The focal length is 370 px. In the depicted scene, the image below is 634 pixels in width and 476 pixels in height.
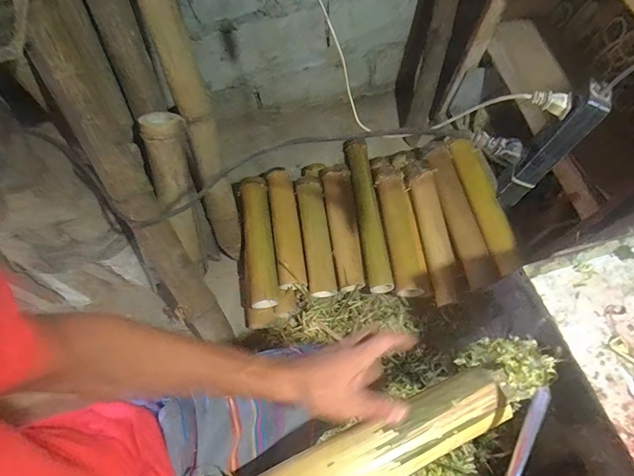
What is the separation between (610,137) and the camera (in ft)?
2.865

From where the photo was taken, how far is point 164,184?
73.6 centimetres

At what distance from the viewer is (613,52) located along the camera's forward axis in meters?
0.819

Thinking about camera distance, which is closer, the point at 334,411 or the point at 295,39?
the point at 334,411

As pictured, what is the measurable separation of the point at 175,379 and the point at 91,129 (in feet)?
1.535

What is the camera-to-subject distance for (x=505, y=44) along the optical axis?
970mm

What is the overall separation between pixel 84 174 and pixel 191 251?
0.904ft

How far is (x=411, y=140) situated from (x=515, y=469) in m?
0.972

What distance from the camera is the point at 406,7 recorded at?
1.054m

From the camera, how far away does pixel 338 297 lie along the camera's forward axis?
38.18 inches

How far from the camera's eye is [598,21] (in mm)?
838

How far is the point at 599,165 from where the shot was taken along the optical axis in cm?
89.6

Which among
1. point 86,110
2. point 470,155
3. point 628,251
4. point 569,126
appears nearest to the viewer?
point 569,126

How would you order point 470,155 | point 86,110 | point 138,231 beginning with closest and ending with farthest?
point 86,110
point 138,231
point 470,155

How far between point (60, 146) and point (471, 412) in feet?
2.677

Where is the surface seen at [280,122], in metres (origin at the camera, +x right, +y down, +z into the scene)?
(-0.122, -0.383, 1.219)

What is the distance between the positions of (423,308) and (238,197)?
566 mm

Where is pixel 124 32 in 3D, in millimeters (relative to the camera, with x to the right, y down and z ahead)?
(-320, -342, 613)

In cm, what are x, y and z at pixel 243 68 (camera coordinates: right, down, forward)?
(-20.7, -47.5, 103.7)

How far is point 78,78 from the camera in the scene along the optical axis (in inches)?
22.32

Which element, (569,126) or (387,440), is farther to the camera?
(387,440)

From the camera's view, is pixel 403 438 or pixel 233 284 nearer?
pixel 403 438

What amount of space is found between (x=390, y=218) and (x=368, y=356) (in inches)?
25.23
